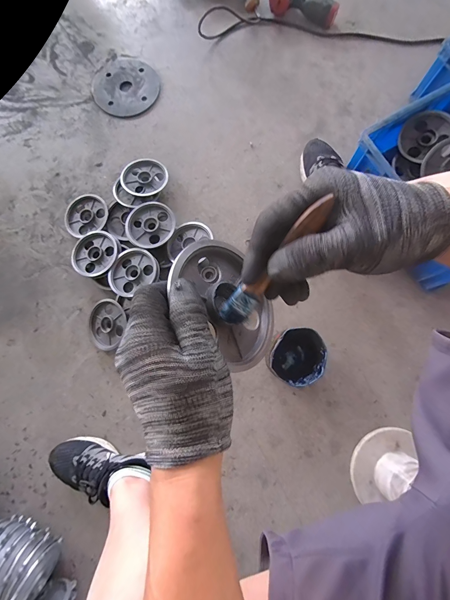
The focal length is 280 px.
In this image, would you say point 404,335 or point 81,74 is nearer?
point 404,335

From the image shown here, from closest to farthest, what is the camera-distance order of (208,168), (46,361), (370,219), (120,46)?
(370,219) → (46,361) → (208,168) → (120,46)

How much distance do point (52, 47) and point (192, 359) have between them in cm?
120.0

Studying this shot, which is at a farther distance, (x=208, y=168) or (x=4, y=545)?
(x=208, y=168)

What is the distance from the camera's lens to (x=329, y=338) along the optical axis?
70.2 cm

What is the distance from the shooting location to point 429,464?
38.7cm

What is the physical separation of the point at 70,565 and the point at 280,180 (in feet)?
3.558

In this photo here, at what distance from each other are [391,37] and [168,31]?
691 millimetres

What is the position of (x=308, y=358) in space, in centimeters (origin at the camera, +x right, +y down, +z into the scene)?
(20.9, 14.7, 70.3)

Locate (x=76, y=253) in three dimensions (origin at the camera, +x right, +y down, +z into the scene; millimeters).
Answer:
(-389, -121, 736)

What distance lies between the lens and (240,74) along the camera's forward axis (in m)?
0.838

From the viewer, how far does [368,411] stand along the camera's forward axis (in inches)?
26.58

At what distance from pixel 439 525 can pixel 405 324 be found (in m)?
0.500

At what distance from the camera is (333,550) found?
33.6cm

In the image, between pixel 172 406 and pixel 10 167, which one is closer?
pixel 172 406

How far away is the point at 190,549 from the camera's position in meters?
0.158

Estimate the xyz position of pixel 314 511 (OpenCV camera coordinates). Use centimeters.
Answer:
(20.6, 48.7, 64.5)

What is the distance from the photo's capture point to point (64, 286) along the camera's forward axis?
2.446ft

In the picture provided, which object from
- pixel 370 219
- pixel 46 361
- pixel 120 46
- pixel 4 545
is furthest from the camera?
pixel 120 46

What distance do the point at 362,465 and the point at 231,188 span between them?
765 mm

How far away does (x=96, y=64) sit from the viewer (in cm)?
86.9

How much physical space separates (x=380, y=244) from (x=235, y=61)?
3.167 ft

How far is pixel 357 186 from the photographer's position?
0.593 ft
